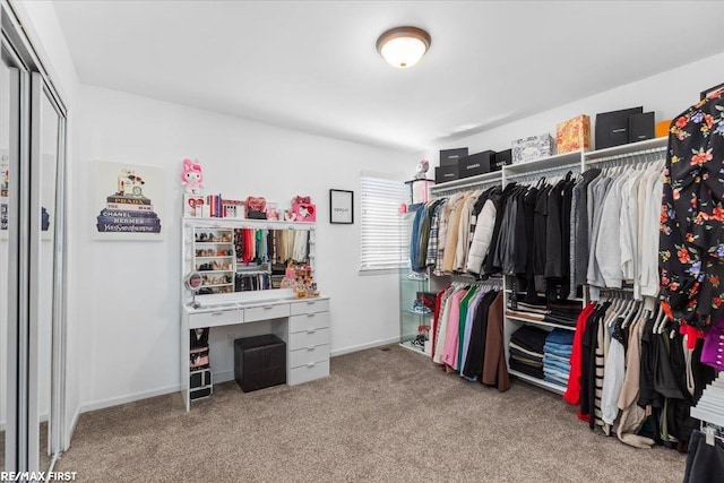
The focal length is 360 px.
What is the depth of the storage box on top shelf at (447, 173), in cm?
386.9
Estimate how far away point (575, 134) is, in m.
2.801
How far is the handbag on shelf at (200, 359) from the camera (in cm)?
281.8
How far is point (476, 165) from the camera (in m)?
3.539
